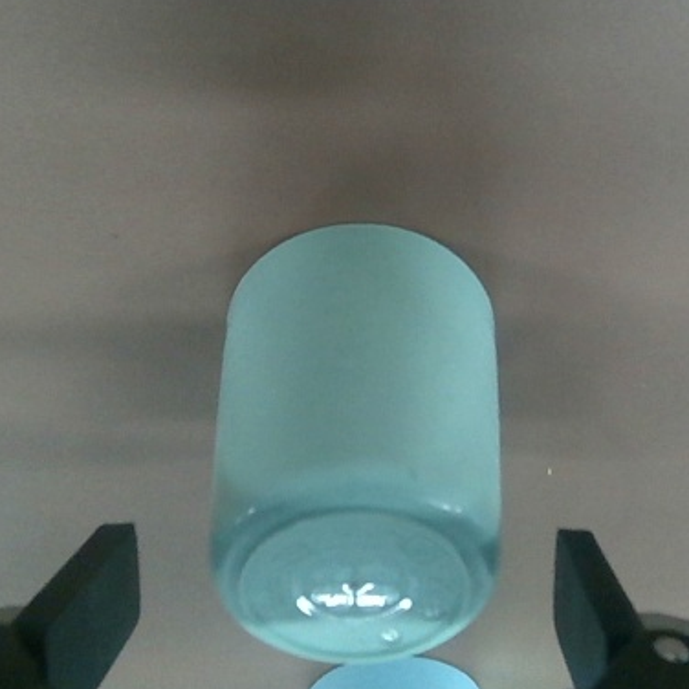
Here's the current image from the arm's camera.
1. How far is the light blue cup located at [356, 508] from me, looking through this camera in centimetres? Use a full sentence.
Measured from the camera, the light blue cup located at [356, 508] is 12.3 centimeters away.
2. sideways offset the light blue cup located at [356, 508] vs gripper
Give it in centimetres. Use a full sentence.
The left/right gap between the gripper fingers and the light blue cup located at [356, 508] measures 0.3 centimeters right.
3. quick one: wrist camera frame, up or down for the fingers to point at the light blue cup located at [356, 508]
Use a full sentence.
To point straight at the light blue cup located at [356, 508], the robot's hand shifts in its camera picture up.
